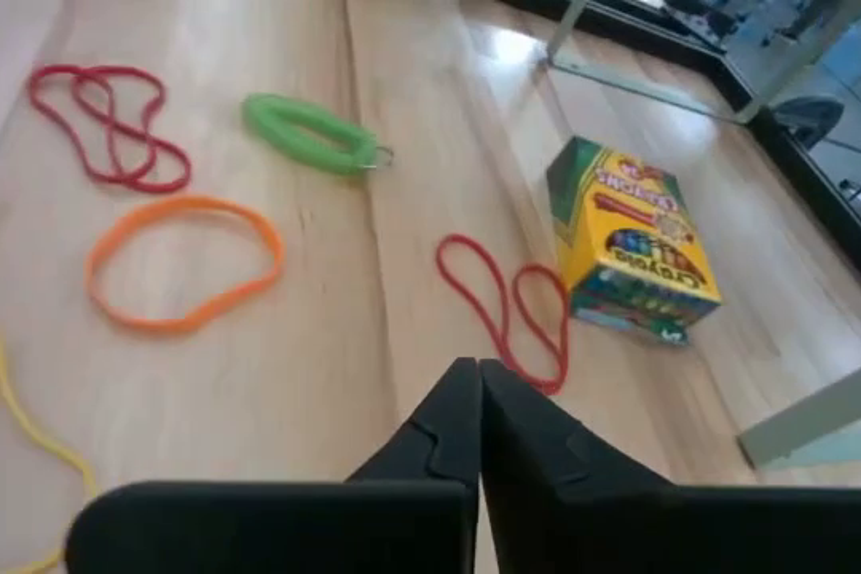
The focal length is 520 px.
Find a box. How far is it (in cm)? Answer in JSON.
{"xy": [636, 276], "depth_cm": 23.4}
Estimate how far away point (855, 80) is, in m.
3.92
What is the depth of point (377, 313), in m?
0.20
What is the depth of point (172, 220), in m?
0.19
